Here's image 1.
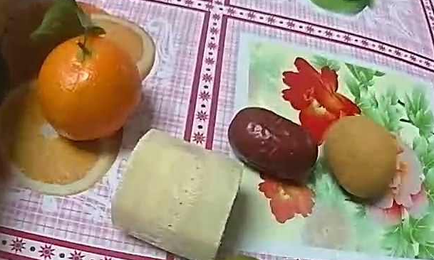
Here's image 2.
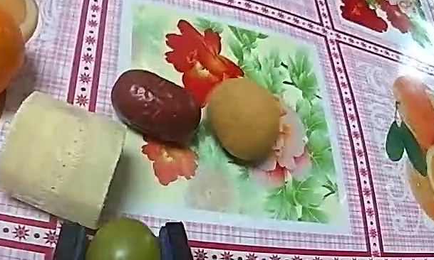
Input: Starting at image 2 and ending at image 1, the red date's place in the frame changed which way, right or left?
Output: right
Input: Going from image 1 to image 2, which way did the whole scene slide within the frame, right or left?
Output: left
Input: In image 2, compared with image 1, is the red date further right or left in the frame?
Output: left
